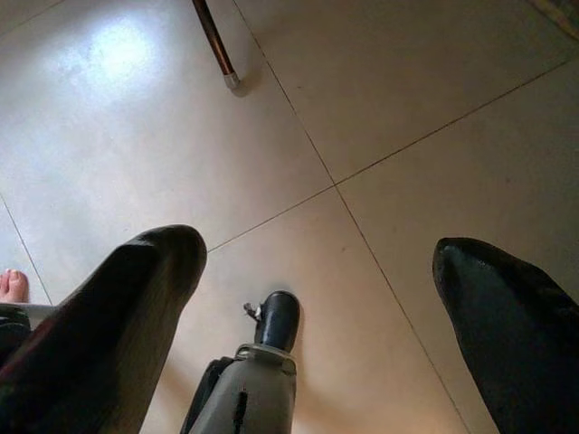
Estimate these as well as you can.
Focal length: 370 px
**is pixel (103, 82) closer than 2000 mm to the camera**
Yes

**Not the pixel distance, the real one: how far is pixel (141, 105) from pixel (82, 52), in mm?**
Estimated: 163 mm.

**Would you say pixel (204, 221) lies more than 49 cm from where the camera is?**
Yes

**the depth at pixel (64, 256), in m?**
Estimated at 0.692 m.

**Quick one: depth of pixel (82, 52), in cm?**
70.7 cm or so.

